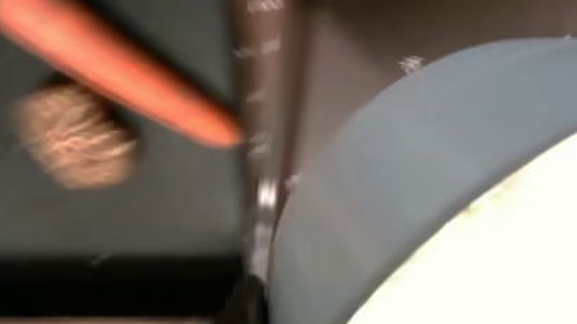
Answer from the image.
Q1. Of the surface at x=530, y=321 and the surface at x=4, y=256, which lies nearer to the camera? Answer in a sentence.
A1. The surface at x=530, y=321 is nearer.

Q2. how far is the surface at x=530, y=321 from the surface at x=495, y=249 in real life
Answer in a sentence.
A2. They're about 0.024 meters apart.

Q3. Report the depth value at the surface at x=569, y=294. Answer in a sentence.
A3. Its depth is about 0.116 meters.

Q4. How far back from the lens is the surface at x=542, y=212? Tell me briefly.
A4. 0.108 meters, roughly.

